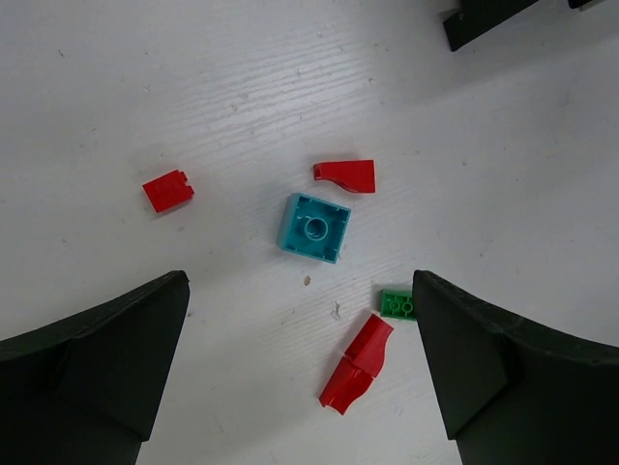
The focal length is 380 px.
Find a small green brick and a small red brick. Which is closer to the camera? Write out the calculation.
Small green brick: at (397, 304), depth ≈ 23.8 cm
Small red brick: at (167, 190), depth ≈ 19.1 cm
Comparison: 19.1 < 23.8
Closer to the camera: small red brick
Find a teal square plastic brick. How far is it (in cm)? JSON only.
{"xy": [314, 227], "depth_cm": 20.9}
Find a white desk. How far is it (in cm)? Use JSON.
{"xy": [145, 77], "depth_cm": 19.6}
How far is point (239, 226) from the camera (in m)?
0.216
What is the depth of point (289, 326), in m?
0.230
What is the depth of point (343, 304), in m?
0.237
